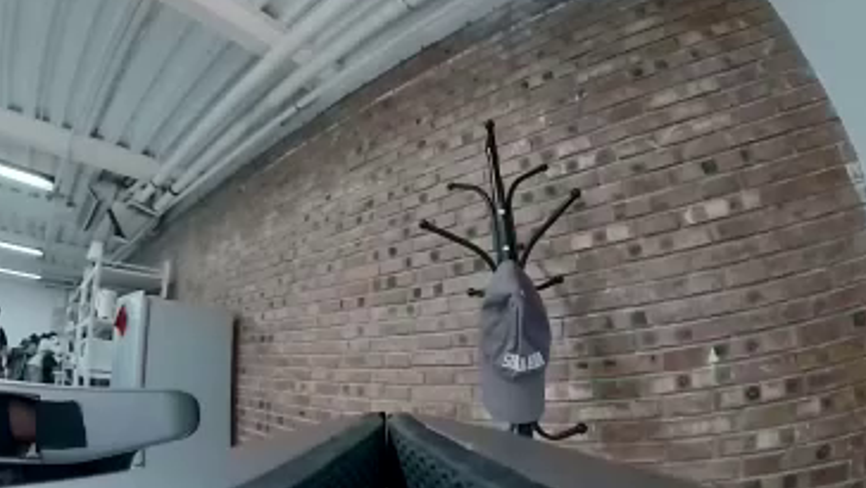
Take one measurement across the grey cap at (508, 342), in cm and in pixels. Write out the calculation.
Physical size ≈ 12.0 cm
Edges: (481, 342), (548, 342)
Apparent size = 548 - 481 = 67 px
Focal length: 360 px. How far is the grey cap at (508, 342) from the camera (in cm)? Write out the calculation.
Depth = focal length × physical size / apparent size = 360 × 12.0 / 67 = 64.5 cm
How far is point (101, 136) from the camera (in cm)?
253.6
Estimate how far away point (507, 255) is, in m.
0.79
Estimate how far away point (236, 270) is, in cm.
213.9
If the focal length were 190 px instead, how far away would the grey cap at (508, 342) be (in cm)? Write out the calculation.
Depth = focal length × physical size / apparent size = 190 × 12.0 / 67 = 34.0 cm
